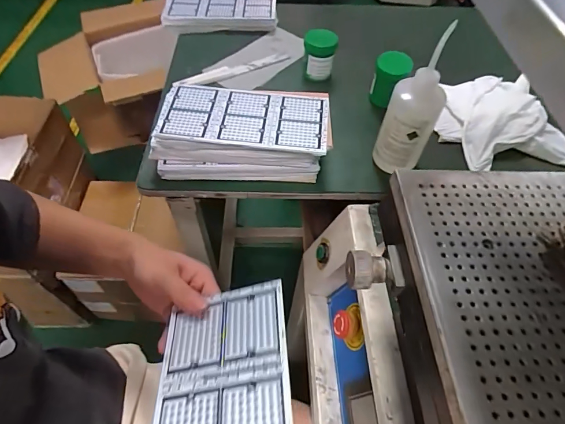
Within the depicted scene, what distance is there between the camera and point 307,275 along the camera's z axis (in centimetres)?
61.9

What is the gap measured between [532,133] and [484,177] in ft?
1.262

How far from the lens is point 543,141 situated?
626 millimetres

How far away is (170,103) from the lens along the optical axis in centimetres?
56.8

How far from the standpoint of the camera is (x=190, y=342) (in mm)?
338

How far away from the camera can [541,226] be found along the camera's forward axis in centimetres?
30.8

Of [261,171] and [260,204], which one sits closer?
[261,171]

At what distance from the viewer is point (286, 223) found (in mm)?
1230

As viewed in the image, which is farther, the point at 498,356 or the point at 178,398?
the point at 178,398

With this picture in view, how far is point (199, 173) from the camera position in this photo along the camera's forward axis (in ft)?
1.870

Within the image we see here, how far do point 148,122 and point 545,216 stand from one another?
42.68 inches

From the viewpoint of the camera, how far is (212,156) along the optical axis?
543 millimetres

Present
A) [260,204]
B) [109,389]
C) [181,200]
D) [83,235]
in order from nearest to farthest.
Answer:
[83,235]
[109,389]
[181,200]
[260,204]

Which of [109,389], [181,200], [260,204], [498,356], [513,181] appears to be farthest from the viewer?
[260,204]

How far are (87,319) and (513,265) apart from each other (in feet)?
3.769

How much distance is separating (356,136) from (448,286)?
438 mm

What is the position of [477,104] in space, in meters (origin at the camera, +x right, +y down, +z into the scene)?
(0.365, -0.201, 0.685)

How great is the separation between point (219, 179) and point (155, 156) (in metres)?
0.102

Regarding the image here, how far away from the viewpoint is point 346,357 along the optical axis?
1.728 feet

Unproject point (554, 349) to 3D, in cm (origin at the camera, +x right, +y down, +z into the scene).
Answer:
(18.4, 9.3, 24.8)

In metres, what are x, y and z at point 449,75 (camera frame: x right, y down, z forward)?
(0.337, -0.275, 0.741)

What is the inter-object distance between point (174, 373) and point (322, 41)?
0.598 meters

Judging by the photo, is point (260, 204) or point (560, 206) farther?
point (260, 204)
